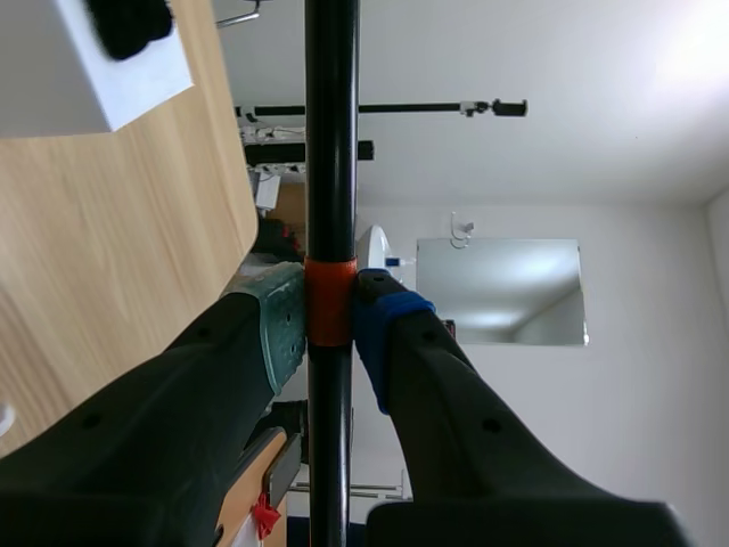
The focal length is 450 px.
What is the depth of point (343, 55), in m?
0.096
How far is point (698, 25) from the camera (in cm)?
139.5
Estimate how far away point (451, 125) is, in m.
1.958
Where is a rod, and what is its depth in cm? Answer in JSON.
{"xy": [333, 171], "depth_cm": 10.3}
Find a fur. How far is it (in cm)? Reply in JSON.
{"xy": [132, 22], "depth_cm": 25.6}
